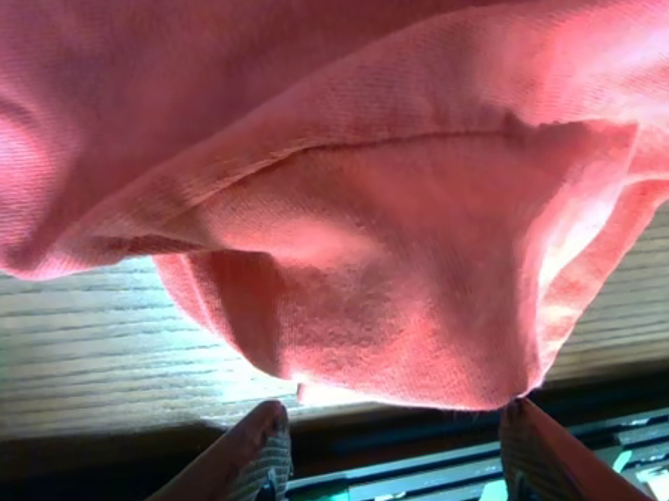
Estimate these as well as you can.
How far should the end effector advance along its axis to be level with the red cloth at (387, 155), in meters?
About 0.030 m along the axis.
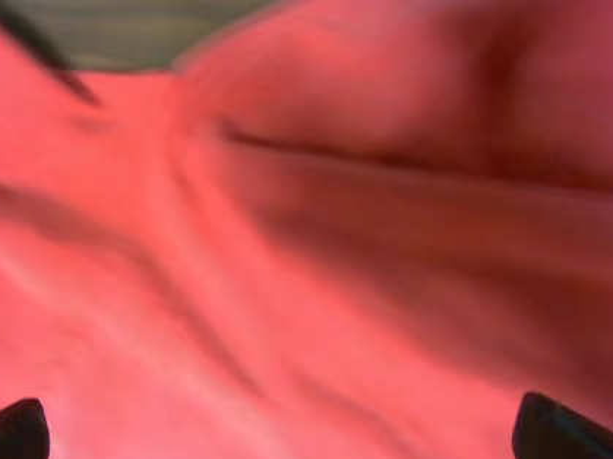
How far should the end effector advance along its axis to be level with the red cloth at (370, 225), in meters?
About 0.122 m along the axis.
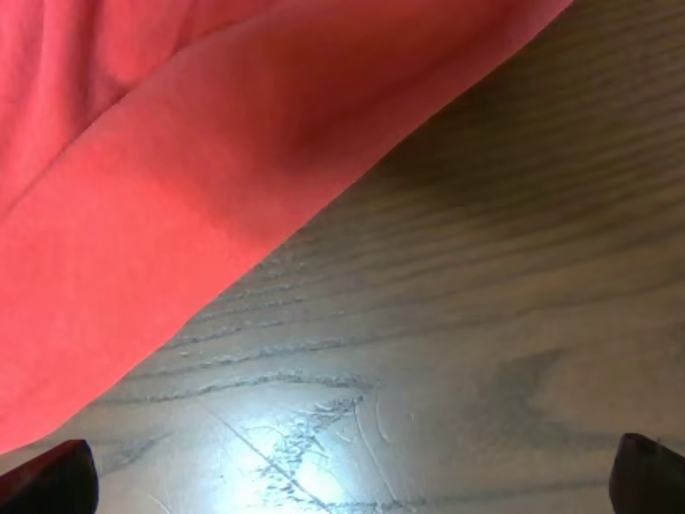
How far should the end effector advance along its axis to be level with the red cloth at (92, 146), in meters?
About 0.118 m along the axis.
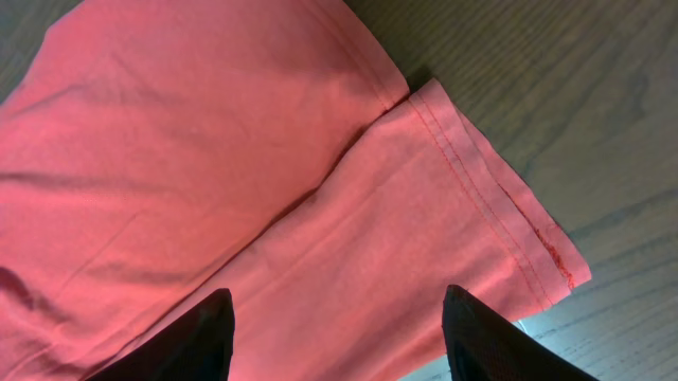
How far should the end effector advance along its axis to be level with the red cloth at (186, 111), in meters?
About 0.168 m along the axis.
